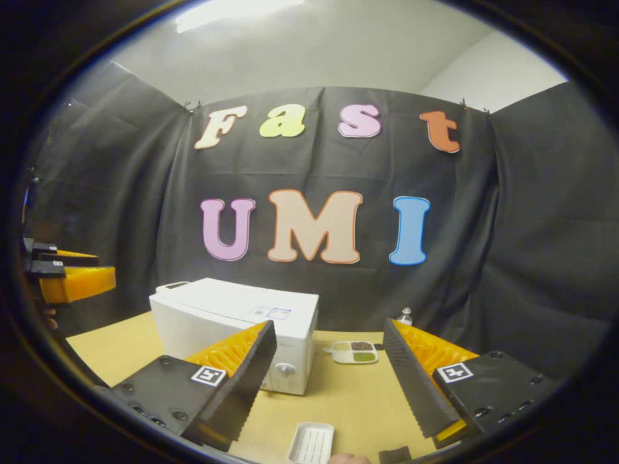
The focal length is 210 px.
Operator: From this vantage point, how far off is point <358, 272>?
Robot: 78.1 cm.
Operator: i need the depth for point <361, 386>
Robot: 41.7 cm.
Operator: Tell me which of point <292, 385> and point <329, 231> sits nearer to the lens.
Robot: Point <292, 385>.
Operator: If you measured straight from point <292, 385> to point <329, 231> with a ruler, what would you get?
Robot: 61.8 cm.
